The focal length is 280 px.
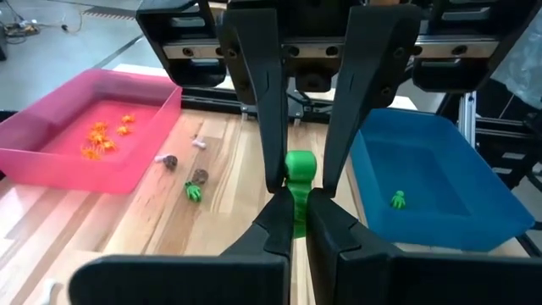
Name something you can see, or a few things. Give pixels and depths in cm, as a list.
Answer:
- green trinket (297,165): 10.4 cm

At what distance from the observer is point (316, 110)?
57.3 centimetres

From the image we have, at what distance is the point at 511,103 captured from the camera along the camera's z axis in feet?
6.860

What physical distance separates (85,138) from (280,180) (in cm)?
47.5

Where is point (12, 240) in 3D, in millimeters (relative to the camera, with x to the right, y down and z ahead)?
(-297, 97, 310)

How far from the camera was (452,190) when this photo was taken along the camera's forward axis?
453 mm

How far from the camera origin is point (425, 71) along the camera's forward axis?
15.7 centimetres

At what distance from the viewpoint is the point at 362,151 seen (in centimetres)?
41.8

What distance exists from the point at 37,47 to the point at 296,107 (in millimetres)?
3628

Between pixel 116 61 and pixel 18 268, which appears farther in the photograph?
pixel 116 61

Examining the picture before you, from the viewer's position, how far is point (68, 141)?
448 millimetres

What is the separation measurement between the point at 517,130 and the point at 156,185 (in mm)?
745

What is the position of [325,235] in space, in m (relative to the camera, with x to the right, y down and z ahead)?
(0.013, 0.020, 0.068)

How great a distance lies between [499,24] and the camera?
12.6 cm

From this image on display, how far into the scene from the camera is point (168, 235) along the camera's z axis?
336mm

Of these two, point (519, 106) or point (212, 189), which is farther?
point (519, 106)

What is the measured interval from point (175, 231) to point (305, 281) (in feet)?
0.550

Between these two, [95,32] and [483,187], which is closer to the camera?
[483,187]
